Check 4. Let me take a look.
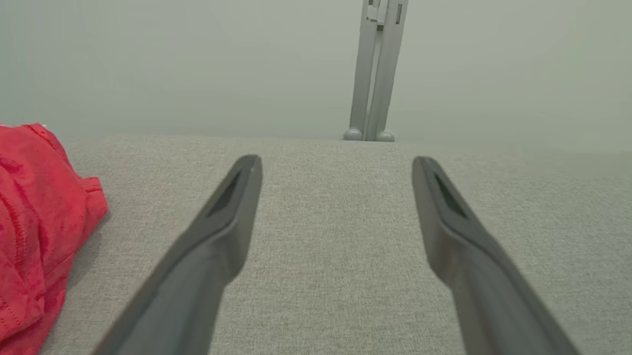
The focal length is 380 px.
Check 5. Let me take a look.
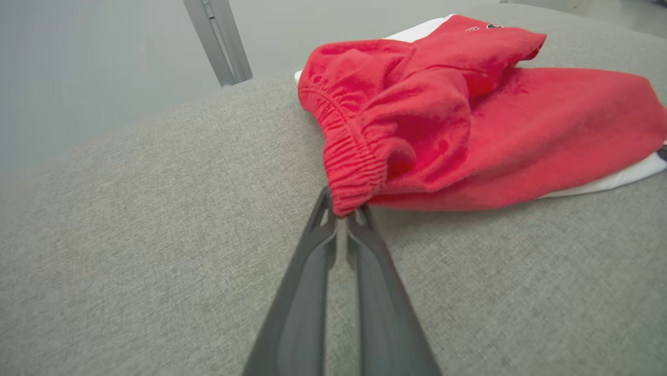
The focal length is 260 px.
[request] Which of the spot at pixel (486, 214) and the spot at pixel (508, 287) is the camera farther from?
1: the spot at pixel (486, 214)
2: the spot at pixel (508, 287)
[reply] 1
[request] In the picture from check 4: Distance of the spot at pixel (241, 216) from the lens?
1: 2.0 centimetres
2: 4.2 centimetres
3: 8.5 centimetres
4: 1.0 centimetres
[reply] 3
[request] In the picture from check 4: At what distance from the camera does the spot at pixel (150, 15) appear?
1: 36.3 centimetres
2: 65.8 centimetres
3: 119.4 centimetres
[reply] 2
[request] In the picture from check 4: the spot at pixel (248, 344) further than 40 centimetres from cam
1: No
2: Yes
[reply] 1
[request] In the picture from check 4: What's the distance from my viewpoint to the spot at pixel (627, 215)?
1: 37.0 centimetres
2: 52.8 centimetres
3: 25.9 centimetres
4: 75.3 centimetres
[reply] 1
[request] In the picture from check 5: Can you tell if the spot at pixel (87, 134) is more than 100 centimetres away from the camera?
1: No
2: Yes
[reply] 1
